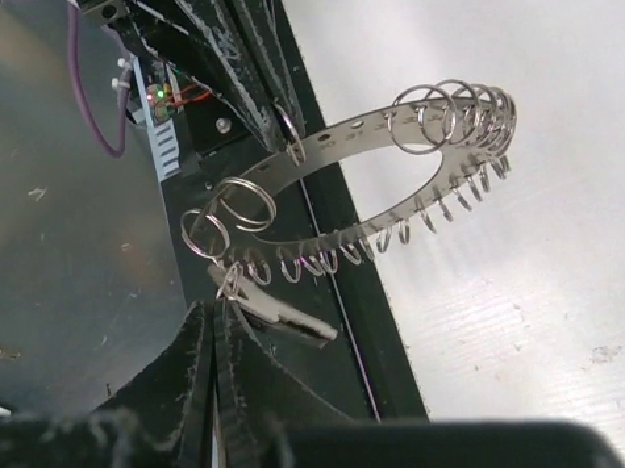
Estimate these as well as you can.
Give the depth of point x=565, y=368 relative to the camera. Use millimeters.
The depth is 392 mm.

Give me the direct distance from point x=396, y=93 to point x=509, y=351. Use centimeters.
Around 21.1 cm, point to point.

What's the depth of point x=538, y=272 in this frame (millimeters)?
About 409 mm.

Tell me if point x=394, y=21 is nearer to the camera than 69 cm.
Yes.

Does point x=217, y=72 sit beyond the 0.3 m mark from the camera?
No.

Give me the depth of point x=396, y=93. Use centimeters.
About 46.9 cm.

